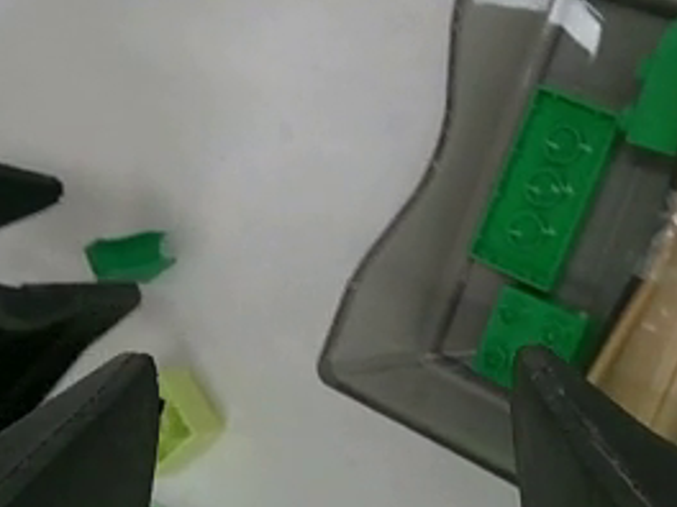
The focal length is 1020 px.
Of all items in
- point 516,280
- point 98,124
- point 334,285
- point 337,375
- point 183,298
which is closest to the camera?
point 337,375

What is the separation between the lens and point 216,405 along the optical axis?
421 millimetres

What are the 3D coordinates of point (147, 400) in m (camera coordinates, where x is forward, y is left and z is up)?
(0.143, 0.027, -0.021)

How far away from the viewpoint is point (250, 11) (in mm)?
421

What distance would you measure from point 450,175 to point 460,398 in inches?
2.99

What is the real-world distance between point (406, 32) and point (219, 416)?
0.17 metres

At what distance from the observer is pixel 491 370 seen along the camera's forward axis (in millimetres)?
336

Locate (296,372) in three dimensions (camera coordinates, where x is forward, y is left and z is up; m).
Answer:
(0.402, 0.016, -0.047)

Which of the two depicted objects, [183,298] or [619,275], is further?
[183,298]

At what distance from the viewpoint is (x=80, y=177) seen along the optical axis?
1.528ft

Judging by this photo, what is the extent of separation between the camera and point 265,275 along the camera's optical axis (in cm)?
41.1

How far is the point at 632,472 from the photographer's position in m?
0.09

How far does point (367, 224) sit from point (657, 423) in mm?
129

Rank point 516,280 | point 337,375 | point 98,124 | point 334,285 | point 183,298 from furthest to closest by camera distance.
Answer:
point 98,124 > point 183,298 > point 334,285 > point 516,280 > point 337,375

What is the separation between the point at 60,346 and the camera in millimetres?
364

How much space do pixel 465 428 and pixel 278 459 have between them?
0.12m

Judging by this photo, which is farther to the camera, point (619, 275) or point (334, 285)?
point (334, 285)

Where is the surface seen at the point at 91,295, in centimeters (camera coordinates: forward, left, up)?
(36.4, 8.8, -1.5)

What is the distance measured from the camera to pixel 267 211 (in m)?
0.41

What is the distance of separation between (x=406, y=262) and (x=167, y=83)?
0.16 m

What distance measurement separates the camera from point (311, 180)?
40.2 cm

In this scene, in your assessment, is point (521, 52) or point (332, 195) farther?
point (332, 195)
